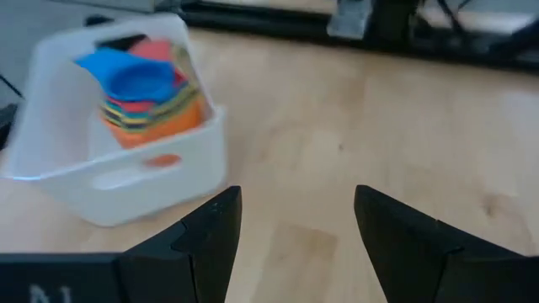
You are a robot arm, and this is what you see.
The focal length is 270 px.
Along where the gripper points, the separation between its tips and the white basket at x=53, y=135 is 12.4 centimeters.
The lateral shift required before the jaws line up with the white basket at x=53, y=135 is 19.6 centimeters left.
